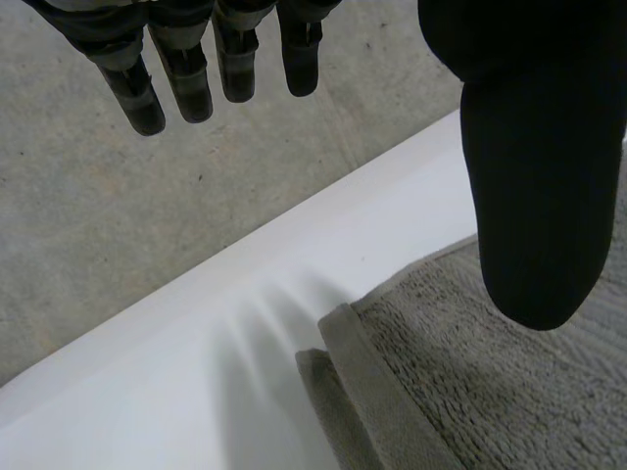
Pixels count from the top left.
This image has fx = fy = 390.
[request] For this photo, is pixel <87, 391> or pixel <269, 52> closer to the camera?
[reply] Pixel <87, 391>, it seems.
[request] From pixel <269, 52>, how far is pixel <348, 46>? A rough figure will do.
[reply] Best guess: 12 centimetres.
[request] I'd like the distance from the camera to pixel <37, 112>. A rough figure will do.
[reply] I'd estimate 44 centimetres.
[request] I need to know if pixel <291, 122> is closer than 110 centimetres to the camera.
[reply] yes
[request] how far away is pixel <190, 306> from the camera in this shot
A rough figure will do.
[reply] Somewhere near 41 centimetres.
